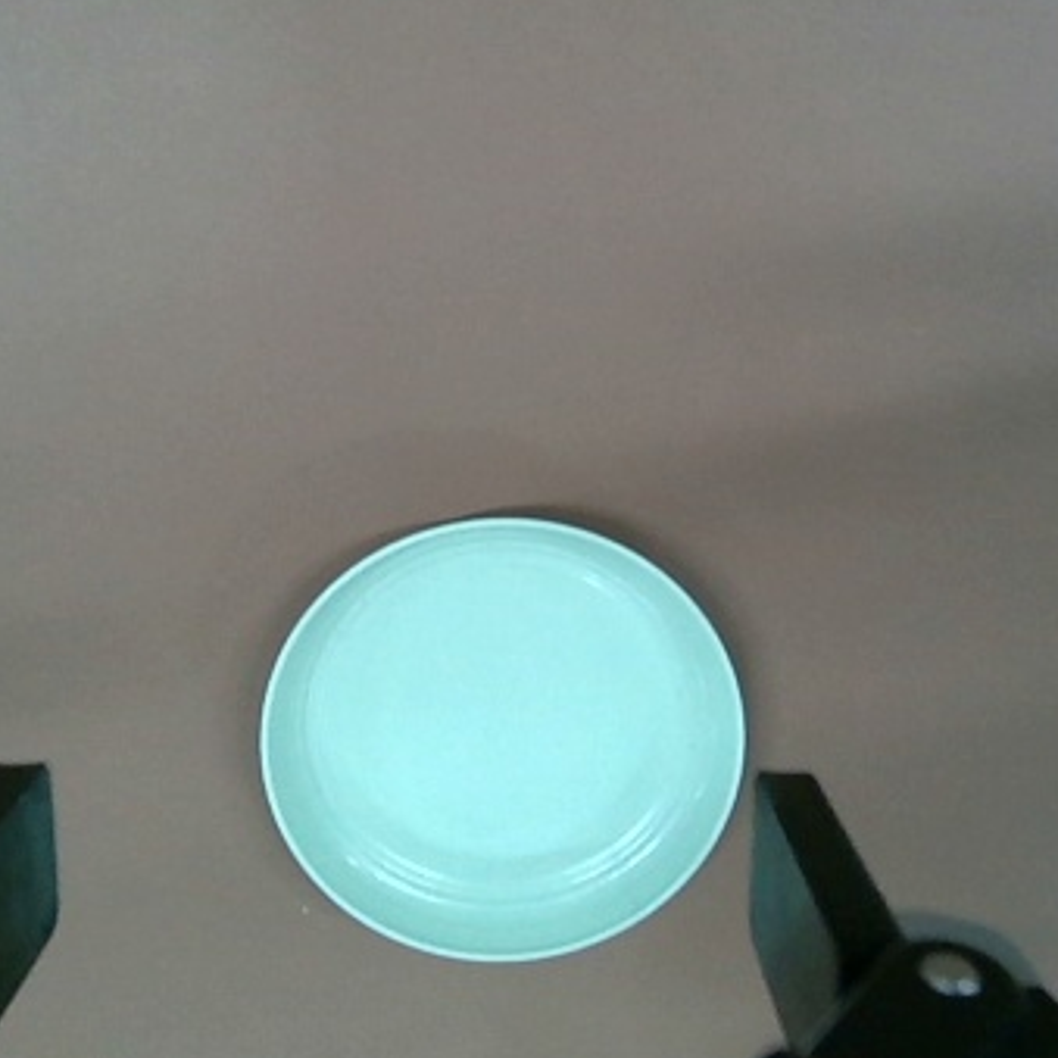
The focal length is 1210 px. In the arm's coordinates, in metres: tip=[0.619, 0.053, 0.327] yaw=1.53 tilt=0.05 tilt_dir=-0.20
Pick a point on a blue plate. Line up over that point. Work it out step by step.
Blue plate: at (504, 731)
Going straight down, the gripper lands at: (465, 376)
Error right in the image ≈ 0.013 m
Error up in the image ≈ -0.156 m
Image right, in the arm's axes = (cos(yaw), sin(yaw)) = (cos(1.53), sin(1.53)) = (0.041, 0.999)
Image up, in the arm's axes = (-sin(yaw), cos(yaw)) = (-0.999, 0.041)
Move = error right × image right + error up × image up = 0.013 × (0.041, 0.999) + (-0.156) × (-0.999, 0.041) = (0.156, 0.007) m
Target = tip + move = (0.619, 0.053) + (0.156, 0.007) = (0.775, 0.060) m
Distance to move = √(0.156² + 0.007²) = 0.156 m
Already lined up (within 0.02 m)? 0.156 ≥ 0.02, so no
